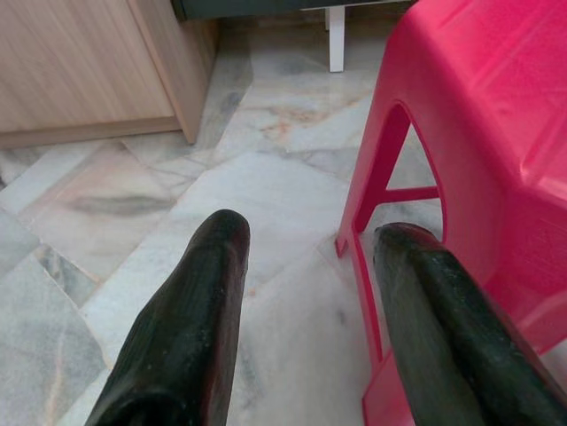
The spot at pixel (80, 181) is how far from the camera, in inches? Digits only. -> 33.8
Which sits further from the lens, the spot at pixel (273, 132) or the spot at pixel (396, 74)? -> spot at pixel (273, 132)
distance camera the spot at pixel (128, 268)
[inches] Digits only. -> 27.5
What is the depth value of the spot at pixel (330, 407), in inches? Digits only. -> 20.8
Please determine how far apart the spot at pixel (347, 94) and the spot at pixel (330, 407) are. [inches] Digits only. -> 29.8
